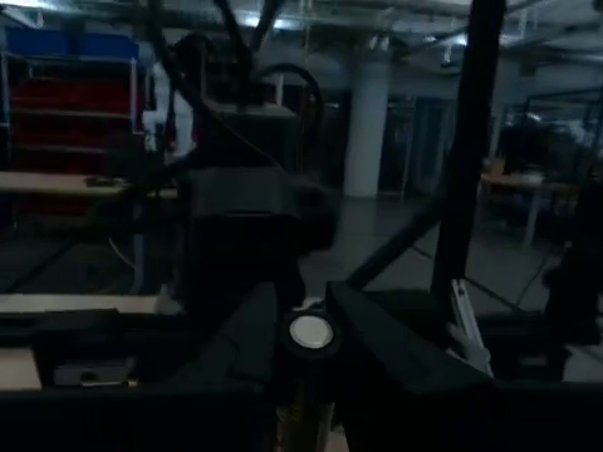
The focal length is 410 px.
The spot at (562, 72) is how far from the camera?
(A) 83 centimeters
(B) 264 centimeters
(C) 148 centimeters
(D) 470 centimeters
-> (D)
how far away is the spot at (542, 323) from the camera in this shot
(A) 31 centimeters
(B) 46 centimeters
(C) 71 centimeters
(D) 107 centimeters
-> (C)
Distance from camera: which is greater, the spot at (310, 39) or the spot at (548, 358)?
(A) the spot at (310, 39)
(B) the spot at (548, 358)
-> (A)
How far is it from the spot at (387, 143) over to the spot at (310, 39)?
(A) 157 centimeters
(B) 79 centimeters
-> (A)
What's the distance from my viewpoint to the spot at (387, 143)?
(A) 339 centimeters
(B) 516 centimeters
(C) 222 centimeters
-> (B)
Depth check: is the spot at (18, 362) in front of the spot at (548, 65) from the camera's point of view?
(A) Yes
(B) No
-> (A)
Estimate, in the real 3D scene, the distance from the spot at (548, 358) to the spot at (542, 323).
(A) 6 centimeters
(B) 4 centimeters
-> (A)
